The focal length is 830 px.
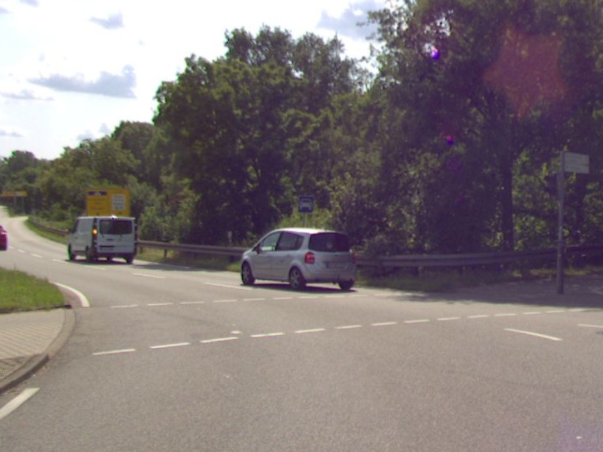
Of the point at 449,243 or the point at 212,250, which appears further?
the point at 212,250

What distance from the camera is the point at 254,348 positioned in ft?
35.1

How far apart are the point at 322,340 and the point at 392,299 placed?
26.7ft

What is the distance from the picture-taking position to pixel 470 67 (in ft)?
75.0

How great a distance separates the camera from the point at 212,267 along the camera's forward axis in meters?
33.8

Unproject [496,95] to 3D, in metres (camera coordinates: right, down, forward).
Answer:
(6.24, -4.11, 26.02)

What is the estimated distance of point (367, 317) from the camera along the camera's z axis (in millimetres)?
14259

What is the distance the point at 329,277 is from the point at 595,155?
955 centimetres

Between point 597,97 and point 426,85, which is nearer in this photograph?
point 426,85

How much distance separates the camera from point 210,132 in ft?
124

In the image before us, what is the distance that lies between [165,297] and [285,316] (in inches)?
221

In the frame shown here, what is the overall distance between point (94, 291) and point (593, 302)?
12.1 m

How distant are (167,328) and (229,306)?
3.98 m

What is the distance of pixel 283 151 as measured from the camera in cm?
3864

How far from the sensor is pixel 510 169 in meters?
25.4

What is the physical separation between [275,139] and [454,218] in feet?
56.7

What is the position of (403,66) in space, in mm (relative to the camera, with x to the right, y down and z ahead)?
(3031, -4616, 24433)

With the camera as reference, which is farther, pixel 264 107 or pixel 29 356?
pixel 264 107

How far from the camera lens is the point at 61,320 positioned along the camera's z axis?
47.6 ft

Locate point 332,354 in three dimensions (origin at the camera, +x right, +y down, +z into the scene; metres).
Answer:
(0.39, 1.48, 9.93)

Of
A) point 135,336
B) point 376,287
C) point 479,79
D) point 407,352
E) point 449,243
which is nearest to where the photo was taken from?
point 407,352

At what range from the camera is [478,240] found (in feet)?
81.0

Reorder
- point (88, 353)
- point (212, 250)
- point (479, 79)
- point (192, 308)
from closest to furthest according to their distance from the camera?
1. point (88, 353)
2. point (192, 308)
3. point (479, 79)
4. point (212, 250)
